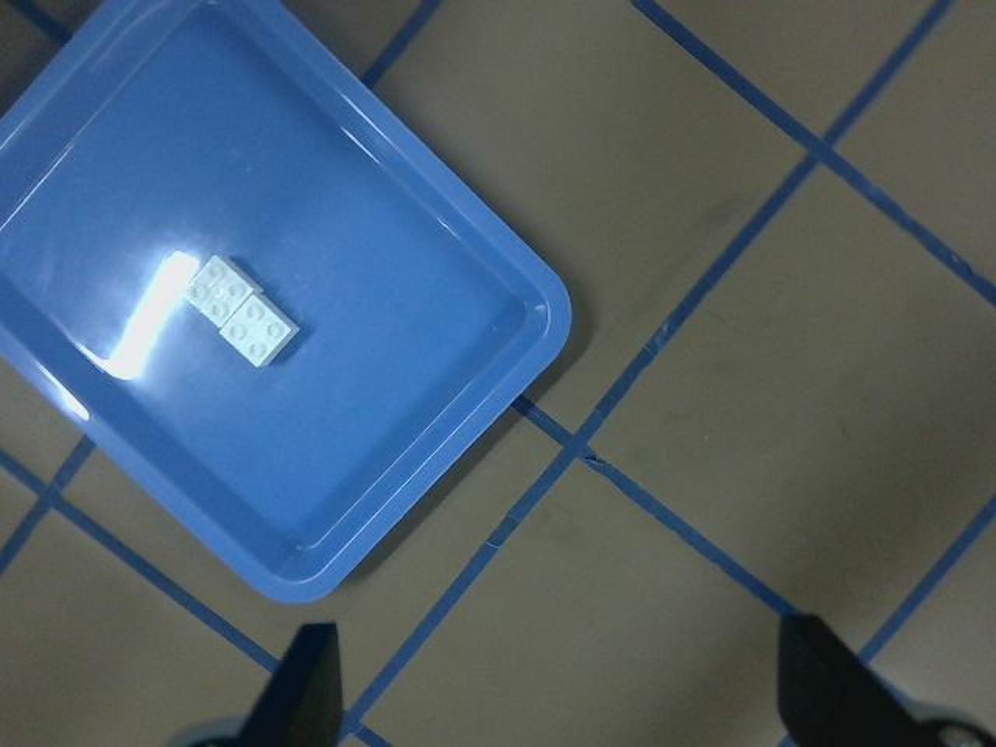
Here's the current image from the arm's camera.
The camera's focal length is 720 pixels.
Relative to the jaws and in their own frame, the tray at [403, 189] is three inches left, five inches up and twelve inches forward.
